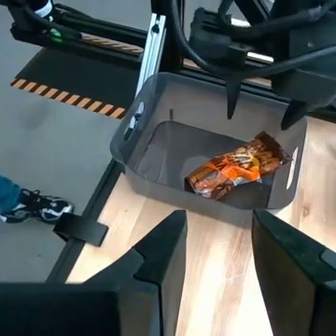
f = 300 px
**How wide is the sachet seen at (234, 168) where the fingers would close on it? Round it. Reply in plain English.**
Something like 0.04 m.

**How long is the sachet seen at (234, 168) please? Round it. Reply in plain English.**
Approximately 0.11 m.

